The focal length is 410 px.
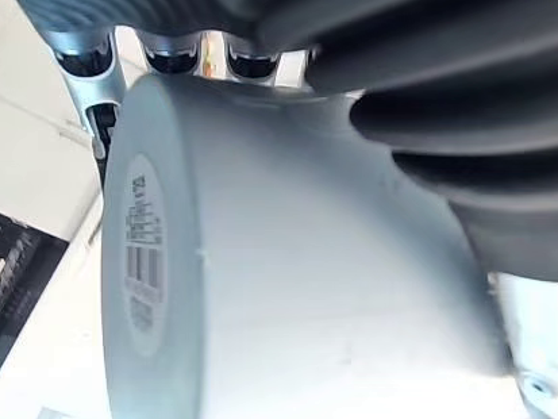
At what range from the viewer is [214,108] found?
0.08 metres

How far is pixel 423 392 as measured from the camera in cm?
7.9

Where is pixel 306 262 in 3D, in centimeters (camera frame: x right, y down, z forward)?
(0.5, 0.9, 7.0)

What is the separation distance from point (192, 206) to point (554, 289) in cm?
6.1

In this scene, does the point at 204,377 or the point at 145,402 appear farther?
the point at 145,402

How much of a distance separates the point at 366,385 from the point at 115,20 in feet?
0.28

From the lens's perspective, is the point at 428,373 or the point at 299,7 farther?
the point at 428,373

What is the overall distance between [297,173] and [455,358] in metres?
0.05

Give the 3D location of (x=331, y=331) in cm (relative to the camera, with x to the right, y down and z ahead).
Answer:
(0.9, 2.0, 6.9)

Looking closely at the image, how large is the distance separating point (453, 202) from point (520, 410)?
0.188ft

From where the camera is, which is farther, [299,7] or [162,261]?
[162,261]

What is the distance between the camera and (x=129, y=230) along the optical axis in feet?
0.33

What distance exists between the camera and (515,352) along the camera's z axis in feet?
0.27

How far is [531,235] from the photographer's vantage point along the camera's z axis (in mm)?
64

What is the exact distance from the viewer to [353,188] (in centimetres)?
7.8

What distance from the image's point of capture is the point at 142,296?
0.09m

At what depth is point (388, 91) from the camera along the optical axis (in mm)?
63

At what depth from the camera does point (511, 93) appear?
51mm

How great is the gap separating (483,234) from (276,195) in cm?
3.5

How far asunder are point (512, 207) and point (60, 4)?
86 mm

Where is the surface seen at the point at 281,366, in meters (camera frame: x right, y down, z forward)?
(0.000, 0.025, 0.067)
